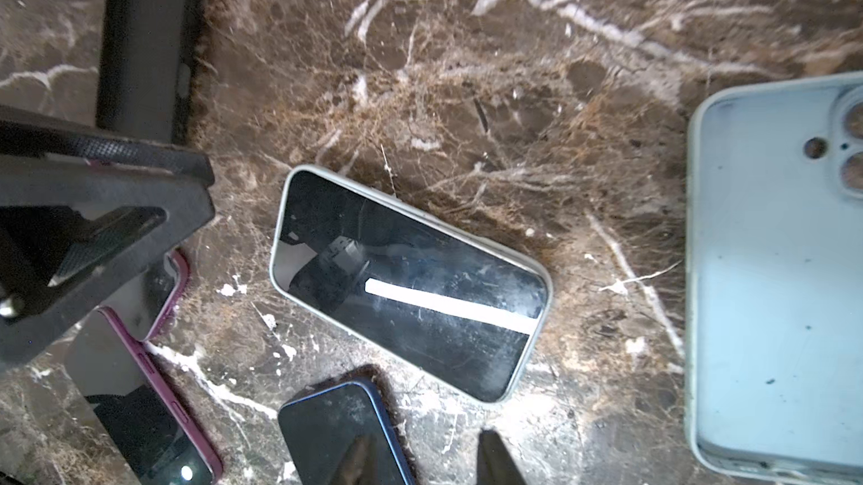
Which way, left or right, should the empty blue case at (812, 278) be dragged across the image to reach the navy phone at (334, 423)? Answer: Left.
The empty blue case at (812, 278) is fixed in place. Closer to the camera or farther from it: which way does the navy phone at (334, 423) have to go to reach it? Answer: Closer.
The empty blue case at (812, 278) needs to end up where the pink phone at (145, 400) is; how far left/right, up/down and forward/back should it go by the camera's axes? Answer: Left 35.2 centimetres; down 9.2 centimetres; forward 11.6 centimetres.
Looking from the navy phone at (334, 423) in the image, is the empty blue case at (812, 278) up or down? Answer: Up.
